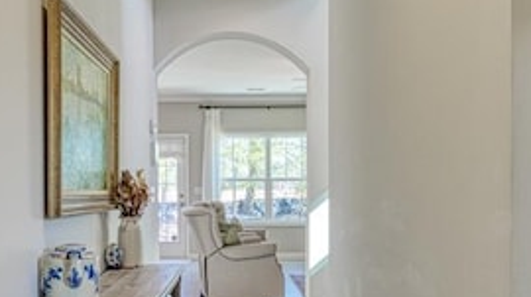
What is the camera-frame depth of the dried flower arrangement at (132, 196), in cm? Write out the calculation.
Edges: (128, 169), (128, 217)
Actual size parallel to the image plane ≈ 24.4 cm
Apparent size = 217 − 169 = 48 px
Focal length ≈ 610 px
Distance = focal length × actual size / apparent size = 610 × 24.4 / 48 = 310.1 cm
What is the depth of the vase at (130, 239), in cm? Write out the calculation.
Edges: (129, 216), (131, 268)
Actual size parallel to the image plane ≈ 26.0 cm
Apparent size = √((131 − 129)² + (268 − 216)²) = 52 px
Distance = focal length × actual size / apparent size = 610 × 26.0 / 52 = 305.0 cm
